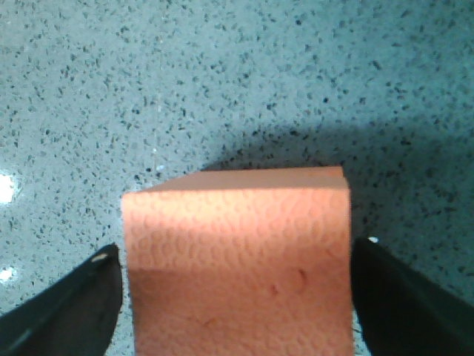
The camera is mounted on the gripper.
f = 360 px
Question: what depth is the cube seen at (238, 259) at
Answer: 9.0 cm.

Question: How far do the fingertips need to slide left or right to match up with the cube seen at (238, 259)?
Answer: 0.2 cm to the left.

